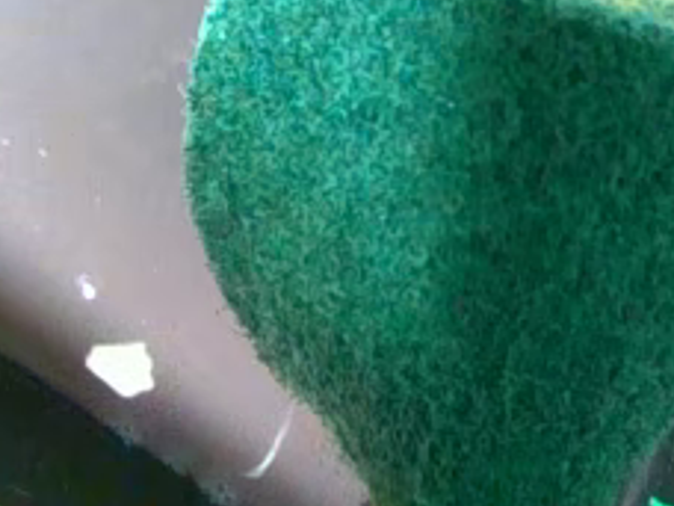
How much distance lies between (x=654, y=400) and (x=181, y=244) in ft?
0.539

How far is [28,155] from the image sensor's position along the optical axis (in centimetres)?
22.0

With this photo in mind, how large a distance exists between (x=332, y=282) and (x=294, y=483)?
168mm

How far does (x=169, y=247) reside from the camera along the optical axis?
221mm

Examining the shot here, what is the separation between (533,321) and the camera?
0.064 m

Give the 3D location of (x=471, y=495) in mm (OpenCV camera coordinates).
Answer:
(10, 17, 68)

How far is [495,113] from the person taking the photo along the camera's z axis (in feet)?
0.200

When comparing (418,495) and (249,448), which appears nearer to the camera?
(418,495)

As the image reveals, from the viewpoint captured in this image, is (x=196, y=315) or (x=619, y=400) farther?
(x=196, y=315)

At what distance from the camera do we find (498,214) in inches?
2.46

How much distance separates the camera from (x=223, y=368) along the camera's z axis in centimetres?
22.4

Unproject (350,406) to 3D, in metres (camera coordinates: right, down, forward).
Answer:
(0.001, 0.011, 0.069)

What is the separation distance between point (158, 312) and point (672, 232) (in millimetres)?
172

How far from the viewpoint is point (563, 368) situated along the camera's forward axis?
6.5cm

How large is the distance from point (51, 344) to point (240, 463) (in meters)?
0.050

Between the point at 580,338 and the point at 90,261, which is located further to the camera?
the point at 90,261

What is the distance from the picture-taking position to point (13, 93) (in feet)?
0.715

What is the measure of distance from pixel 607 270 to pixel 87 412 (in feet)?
0.602

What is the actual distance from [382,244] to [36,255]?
17.2cm

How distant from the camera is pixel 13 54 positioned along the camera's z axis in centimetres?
21.7

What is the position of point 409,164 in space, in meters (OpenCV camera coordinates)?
(0.005, -0.006, 0.063)
